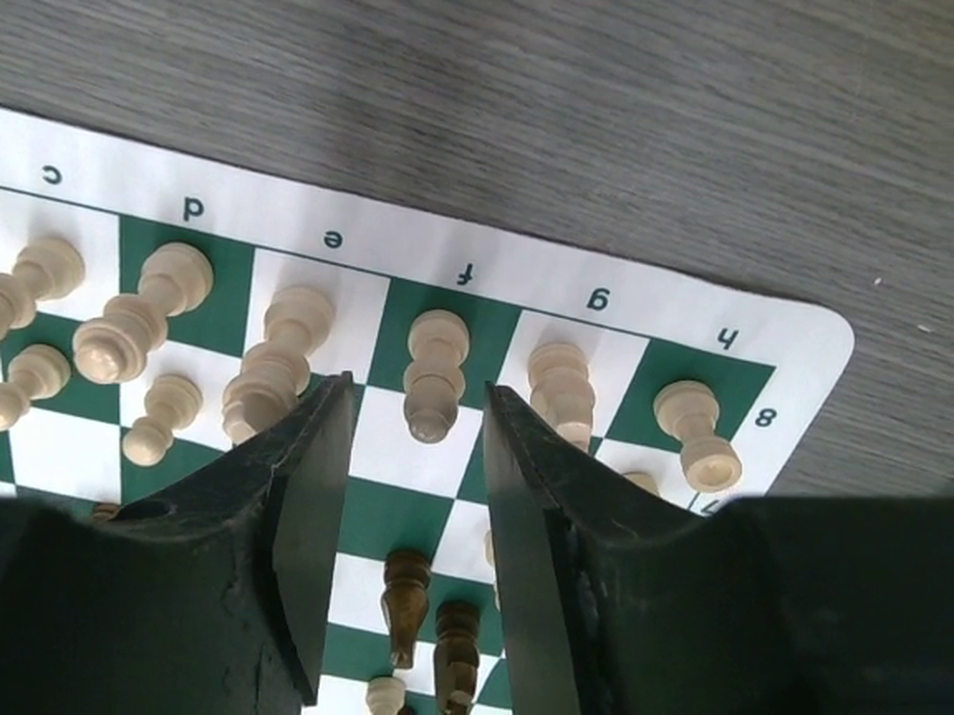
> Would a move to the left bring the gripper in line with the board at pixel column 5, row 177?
Yes
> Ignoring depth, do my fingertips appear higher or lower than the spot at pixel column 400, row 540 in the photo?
Higher
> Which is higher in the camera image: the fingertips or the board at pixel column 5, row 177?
The board at pixel column 5, row 177
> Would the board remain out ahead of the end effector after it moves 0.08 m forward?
No
